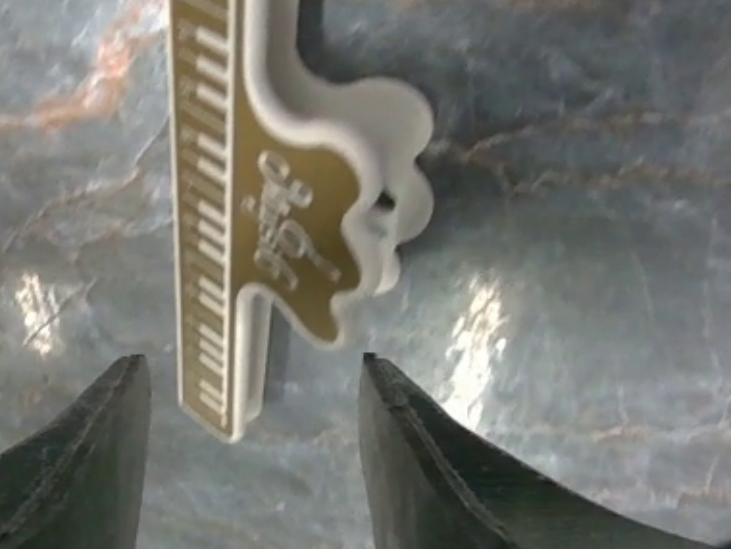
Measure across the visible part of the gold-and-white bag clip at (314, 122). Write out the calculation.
Actual size ≈ 4.4 cm
Opposite edges: (172, 128), (432, 118)
Size in the image = √((432 - 172)² + (128 - 118)²) = 260 px
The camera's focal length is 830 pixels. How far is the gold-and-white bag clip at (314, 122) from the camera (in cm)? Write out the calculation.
Depth = focal length · actual size / size in the image = 830 · 4.4 / 260 = 14.0 cm
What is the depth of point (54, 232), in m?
0.186
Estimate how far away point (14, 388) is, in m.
0.239
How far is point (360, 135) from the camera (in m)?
0.126
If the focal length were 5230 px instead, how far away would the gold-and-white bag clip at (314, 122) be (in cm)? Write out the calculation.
Depth = focal length · actual size / size in the image = 5230 · 4.4 / 260 = 88.5 cm
